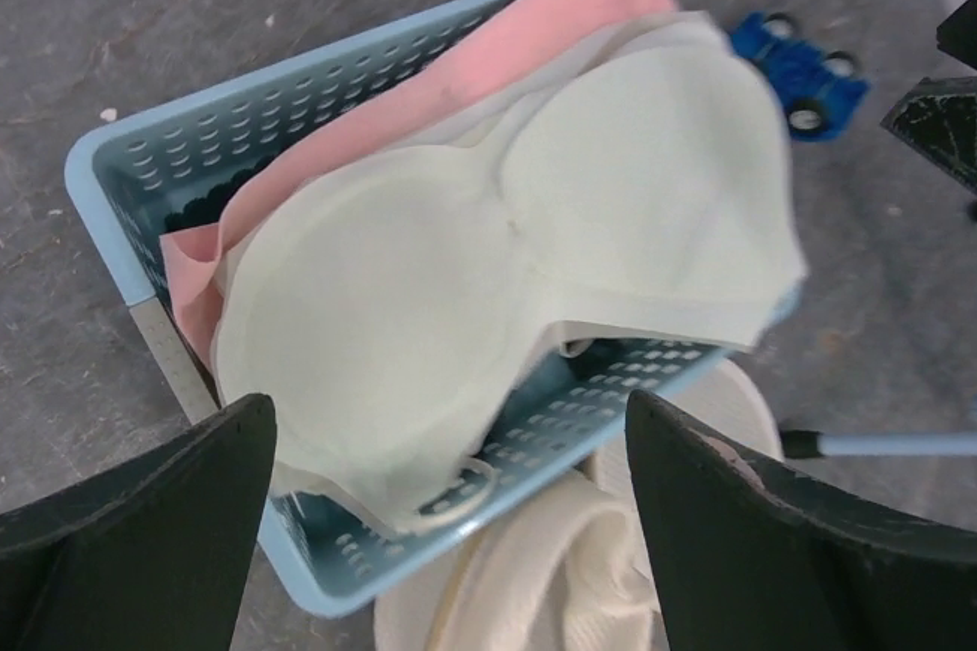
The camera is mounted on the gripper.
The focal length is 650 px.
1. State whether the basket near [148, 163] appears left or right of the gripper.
left
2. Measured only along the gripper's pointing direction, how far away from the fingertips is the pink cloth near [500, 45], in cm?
approx. 20.7 cm
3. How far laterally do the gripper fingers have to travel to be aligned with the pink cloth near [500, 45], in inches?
right 0.9 in
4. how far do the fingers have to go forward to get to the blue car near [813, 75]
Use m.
approx. 0.317 m
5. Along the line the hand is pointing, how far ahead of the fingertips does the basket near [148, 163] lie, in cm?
approx. 14.8 cm
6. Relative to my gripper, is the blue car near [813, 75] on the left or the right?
right
